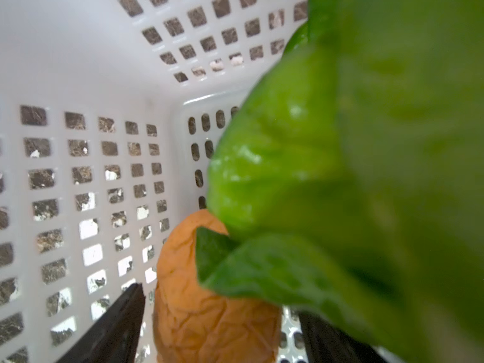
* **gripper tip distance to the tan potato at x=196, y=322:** 2.9 cm
